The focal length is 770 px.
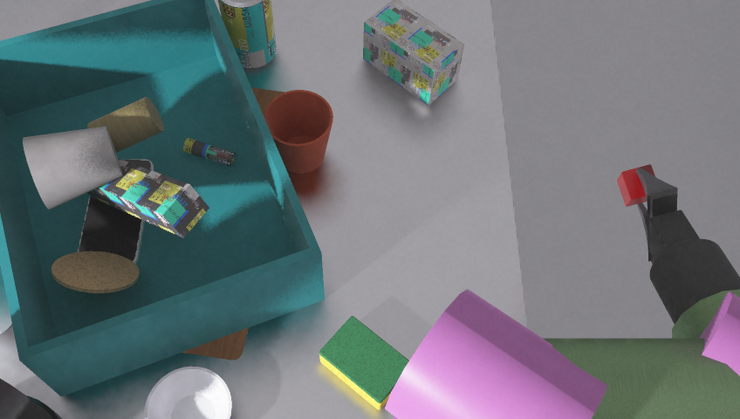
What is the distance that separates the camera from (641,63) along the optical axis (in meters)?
2.184

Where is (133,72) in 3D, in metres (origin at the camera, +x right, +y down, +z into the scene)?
(-0.314, -0.181, 1.018)

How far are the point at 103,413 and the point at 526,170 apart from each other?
140.4cm

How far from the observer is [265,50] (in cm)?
102.3

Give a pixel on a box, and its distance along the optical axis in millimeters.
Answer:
[412, 51], 975 millimeters

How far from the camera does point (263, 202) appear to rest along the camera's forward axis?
3.083 feet

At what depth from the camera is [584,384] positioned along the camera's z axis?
511 mm

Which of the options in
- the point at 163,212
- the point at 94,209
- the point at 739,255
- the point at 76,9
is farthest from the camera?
the point at 739,255

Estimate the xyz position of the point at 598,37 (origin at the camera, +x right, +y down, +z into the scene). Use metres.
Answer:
(0.661, -0.497, 2.228)

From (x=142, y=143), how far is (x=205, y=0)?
0.196 m

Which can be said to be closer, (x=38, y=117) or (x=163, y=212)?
(x=163, y=212)

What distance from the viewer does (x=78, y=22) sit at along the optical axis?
36.29 inches

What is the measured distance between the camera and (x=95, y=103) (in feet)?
3.306

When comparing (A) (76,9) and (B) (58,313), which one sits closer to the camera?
(B) (58,313)

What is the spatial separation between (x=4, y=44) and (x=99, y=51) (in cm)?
11.0

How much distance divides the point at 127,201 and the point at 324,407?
11.98 inches

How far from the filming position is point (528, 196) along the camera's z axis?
6.417ft

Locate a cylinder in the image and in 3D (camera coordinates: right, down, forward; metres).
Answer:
[131, 124], at (-0.268, -0.095, 0.863)

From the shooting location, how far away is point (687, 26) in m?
2.258
